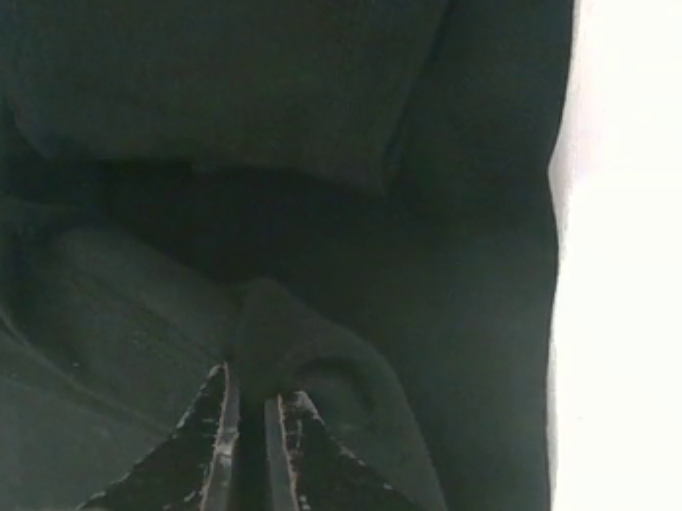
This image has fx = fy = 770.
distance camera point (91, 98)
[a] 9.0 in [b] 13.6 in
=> a
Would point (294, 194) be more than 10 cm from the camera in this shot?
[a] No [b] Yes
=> b
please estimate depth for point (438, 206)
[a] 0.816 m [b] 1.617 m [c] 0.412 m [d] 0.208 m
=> d
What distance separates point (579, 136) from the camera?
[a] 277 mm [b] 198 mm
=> b
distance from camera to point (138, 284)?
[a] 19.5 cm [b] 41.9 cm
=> a
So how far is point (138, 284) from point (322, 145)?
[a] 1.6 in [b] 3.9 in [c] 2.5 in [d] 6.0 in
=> c
